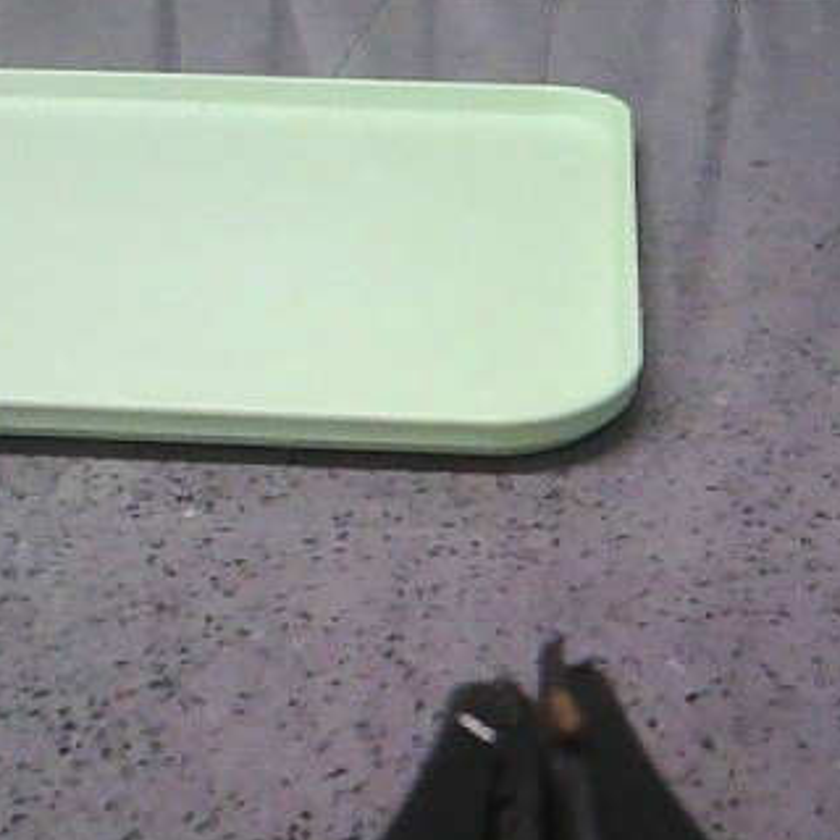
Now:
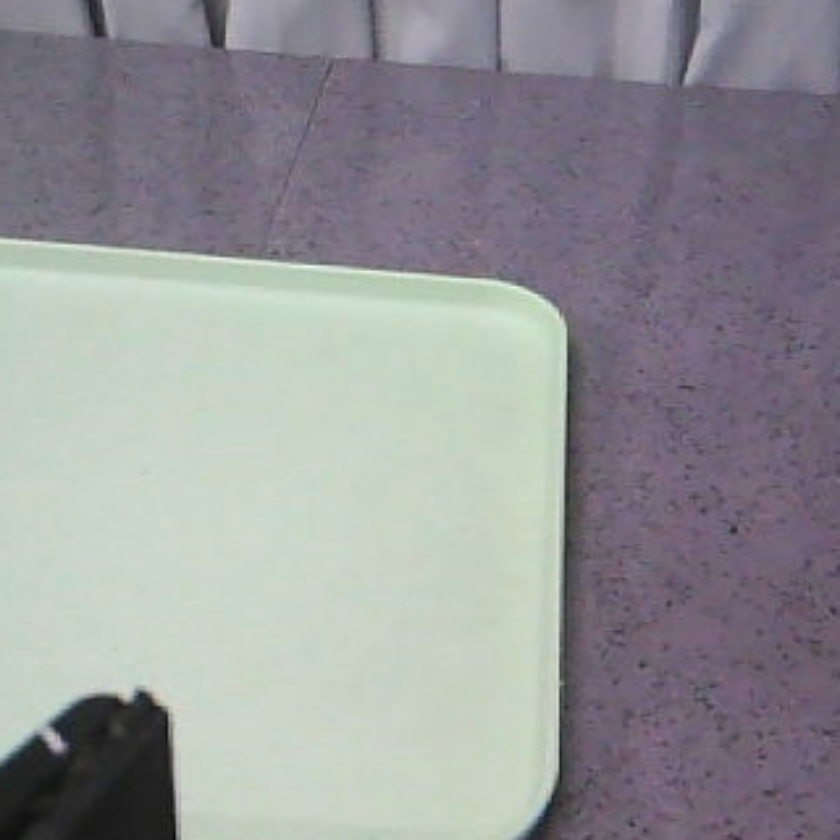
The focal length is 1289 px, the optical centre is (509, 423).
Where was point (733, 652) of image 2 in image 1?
[829, 318]
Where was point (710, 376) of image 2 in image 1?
[784, 156]
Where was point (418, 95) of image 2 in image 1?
[475, 10]
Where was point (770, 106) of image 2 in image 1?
[827, 6]
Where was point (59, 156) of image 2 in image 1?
[124, 47]
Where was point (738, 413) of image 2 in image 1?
[817, 176]
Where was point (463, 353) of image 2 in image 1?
[527, 141]
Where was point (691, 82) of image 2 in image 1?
out of view
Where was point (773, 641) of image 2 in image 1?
out of view
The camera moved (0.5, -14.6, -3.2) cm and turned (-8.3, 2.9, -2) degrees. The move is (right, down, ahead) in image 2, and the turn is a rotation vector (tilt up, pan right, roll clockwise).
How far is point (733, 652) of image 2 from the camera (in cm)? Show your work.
In image 1: (829, 318)
Lens distortion: small
Without the rotation = (829, 318) rotated by (8.3, -2.9, 2) degrees = (773, 139)
Disparity in y = 139 - 652 = -513 px
Pixels from centre = 139 - 423 = -284 px
Depth = (focal length * move down - pixels from centre * move ahead) / disparity = (1289 * (-14.6) - (-284) * (-3.2)) / (-513) = (-18819.4 - 908.8) / (-513) = -19728.2 / (-513) = 38.5 cm
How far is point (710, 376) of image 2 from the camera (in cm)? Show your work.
In image 1: (784, 156)
Lens distortion: small
Without the rotation = (784, 156) rotated by (8.3, -2.9, 2) degrees = (739, -33)
Disparity in y = -33 - 376 = -409 px
Pixels from centre = -33 - 423 = -456 px
Depth = (focal length * move down - pixels from centre * move ahead) / disparity = (1289 * (-14.6) - (-456) * (-3.2)) / (-409) = (-18819.4 - 1459.2) / (-409) = -20278.6 / (-409) = 49.6 cm
